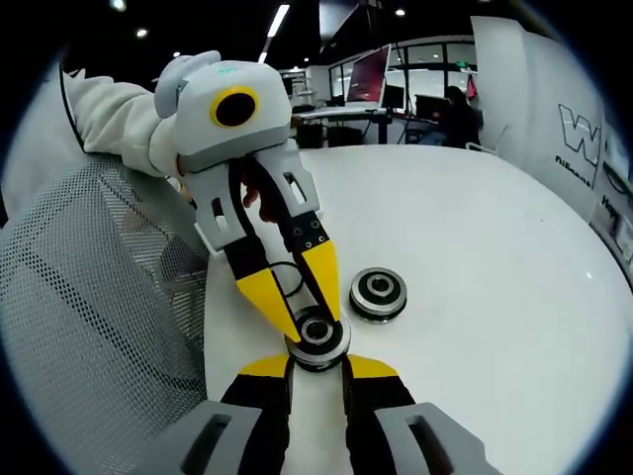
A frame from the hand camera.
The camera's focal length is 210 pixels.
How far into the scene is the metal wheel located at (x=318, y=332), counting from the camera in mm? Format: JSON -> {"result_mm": 123}
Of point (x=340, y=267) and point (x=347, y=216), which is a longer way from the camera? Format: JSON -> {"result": "point (x=347, y=216)"}
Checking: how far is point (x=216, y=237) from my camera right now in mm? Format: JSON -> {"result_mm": 113}
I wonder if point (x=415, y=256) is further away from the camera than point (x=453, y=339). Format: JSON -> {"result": true}
